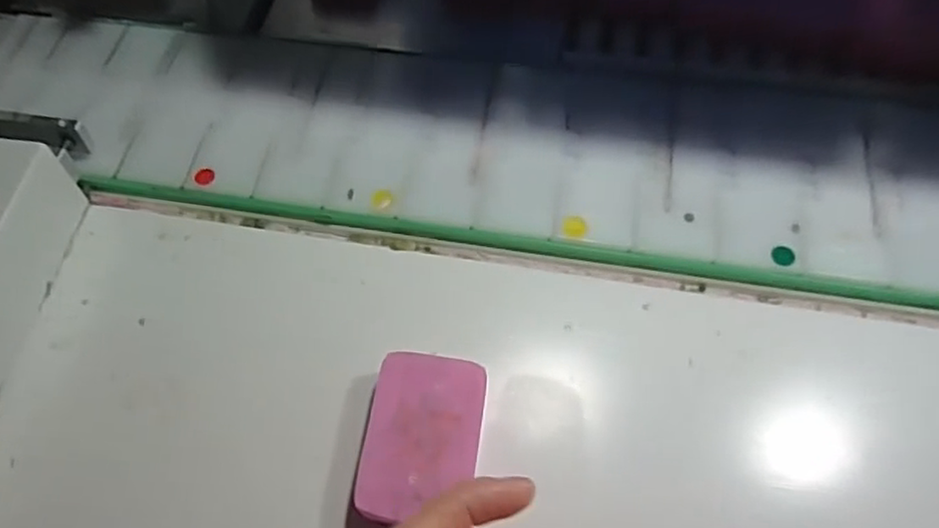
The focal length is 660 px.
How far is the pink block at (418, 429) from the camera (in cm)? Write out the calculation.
Opposite edges: (424, 354), (389, 527)
True span ≈ 7.4 cm
Span in the image = √((424 - 389)² + (527 - 354)²) = 177 px
Distance = focal length × true span / span in the image = 660 × 7.4 / 177 = 27.6 cm
